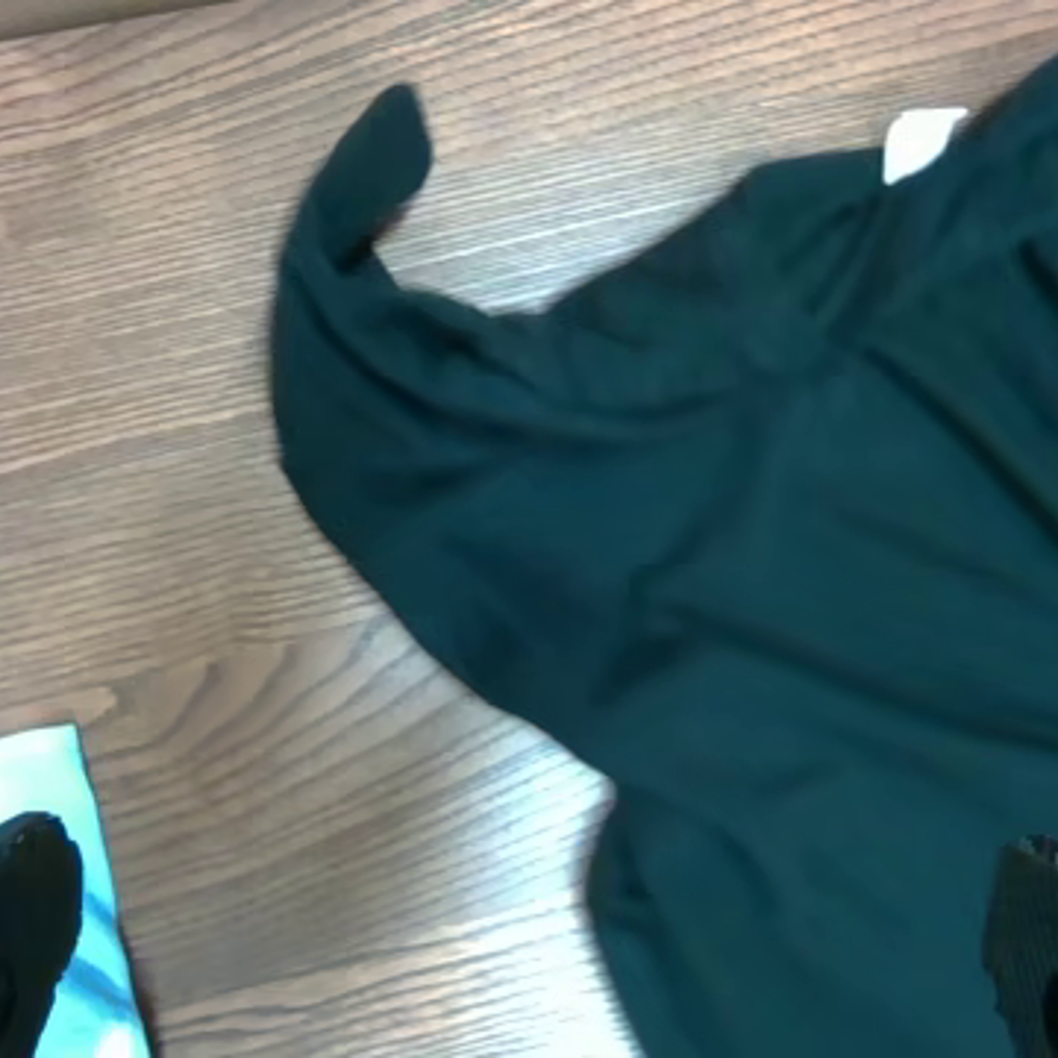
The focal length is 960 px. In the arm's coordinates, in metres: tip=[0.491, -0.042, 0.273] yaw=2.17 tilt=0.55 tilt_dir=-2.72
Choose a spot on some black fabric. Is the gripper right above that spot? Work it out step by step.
Black fabric: pixel (909, 518)
Spot straight below the gripper: (455, 681)
Error right in the image ~ 0.184 m
Error up in the image ~ 0.067 m
Image right, in the arm's axes = (cos(yaw), sin(yaw)) = (cos(2.17), sin(2.17)) = (-0.564, 0.826)
Image up, in the arm's axes = (-sin(yaw), cos(yaw)) = (-0.826, -0.564)
Move = error right * image right + error up * image up = 0.184 * (-0.564, 0.826) + 0.067 * (-0.826, -0.564) = (-0.159, 0.114) m
Target = tip + move = (0.491, -0.042) + (-0.159, 0.114) = (0.332, 0.072) m
Distance to move = sqrt((-0.159)**2 + 0.114**2) = 0.196 m
Lined up (within 0.02 m)? 0.196 >= 0.02, so no
